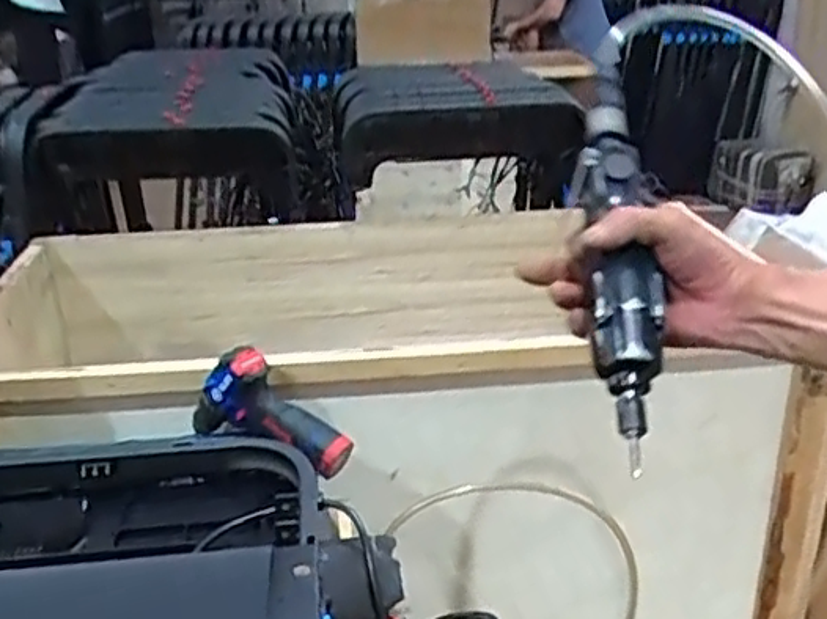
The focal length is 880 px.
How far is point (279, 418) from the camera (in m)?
1.06
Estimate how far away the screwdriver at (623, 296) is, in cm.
59.7
